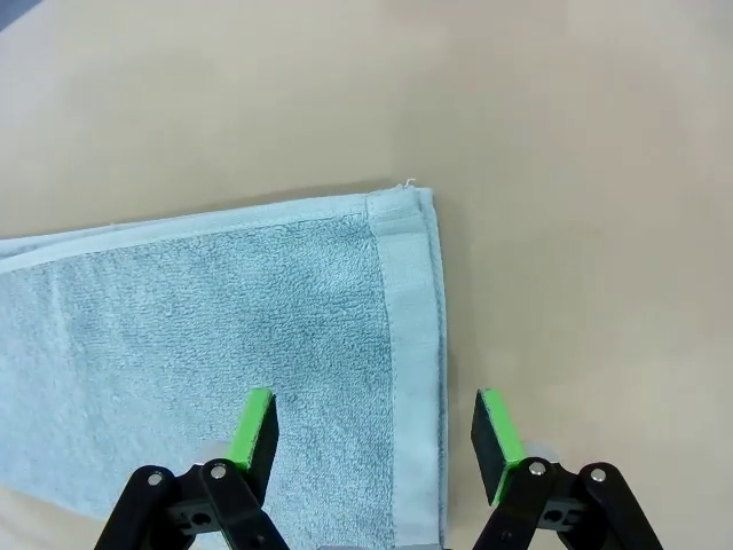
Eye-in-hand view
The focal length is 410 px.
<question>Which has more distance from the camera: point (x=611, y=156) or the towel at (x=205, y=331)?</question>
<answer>The towel at (x=205, y=331)</answer>
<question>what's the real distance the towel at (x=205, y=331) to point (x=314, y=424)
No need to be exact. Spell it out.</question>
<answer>Six centimetres</answer>
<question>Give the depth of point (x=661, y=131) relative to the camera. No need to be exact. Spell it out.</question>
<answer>Fourteen centimetres</answer>
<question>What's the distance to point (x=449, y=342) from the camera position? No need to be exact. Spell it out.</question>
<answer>Sixteen centimetres</answer>
